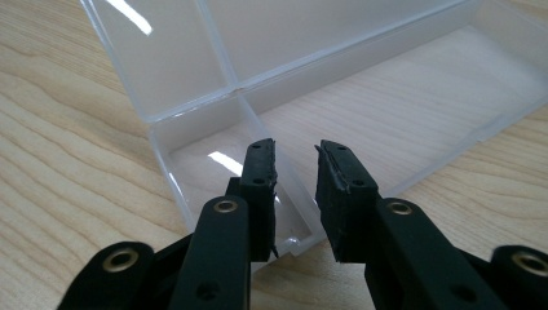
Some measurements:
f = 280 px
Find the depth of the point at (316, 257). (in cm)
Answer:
11.1
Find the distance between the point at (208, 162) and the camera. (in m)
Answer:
0.132
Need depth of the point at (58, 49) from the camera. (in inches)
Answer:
6.6
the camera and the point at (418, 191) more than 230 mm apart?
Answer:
No.
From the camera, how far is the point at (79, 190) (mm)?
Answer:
123
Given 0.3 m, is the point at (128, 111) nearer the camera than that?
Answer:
Yes.
